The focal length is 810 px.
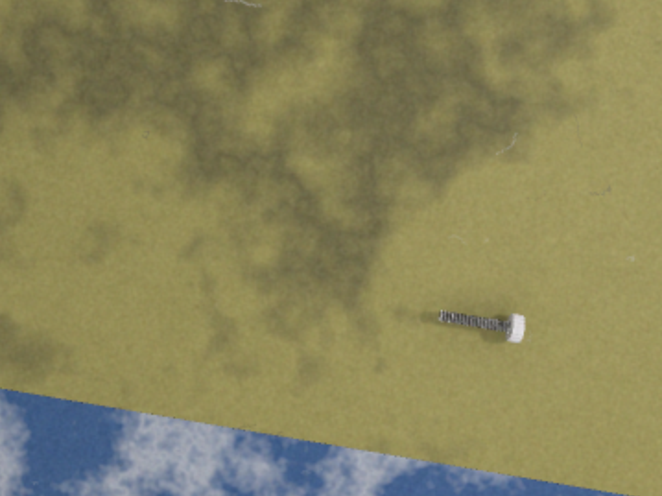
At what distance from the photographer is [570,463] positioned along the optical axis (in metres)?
0.219

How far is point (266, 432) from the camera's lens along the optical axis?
21.6 cm

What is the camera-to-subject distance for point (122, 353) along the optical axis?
0.213m

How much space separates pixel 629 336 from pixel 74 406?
148mm

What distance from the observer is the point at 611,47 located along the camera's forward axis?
0.212m

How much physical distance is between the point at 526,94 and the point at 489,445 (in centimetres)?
9.2

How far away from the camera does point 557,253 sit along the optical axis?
21.5 centimetres

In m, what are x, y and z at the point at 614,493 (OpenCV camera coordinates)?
(0.075, 0.065, 0.220)

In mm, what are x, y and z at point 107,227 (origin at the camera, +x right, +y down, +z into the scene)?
(-59, -5, 211)

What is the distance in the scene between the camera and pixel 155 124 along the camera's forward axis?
210 millimetres

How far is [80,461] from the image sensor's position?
8.45 inches

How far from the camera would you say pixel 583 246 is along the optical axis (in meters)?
0.215

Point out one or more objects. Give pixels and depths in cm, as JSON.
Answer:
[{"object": "bolt", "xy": [508, 327], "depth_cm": 21.1}]
